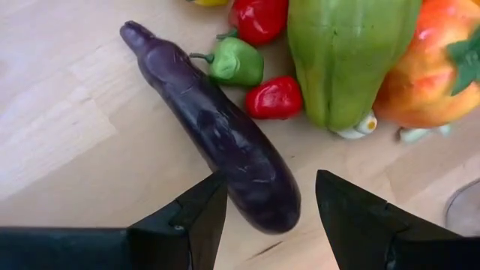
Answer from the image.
(1) In the gripper frame, how far must I translate up or down so I'm aligned with the purple eggplant?
Solution: Up 1.7 cm
(2) How far must the end effector move forward until its tips are level with the purple eggplant?
Solution: 2.3 cm
(3) Lateral offset, tool tip to the purple eggplant?
Solution: Left 2.3 cm
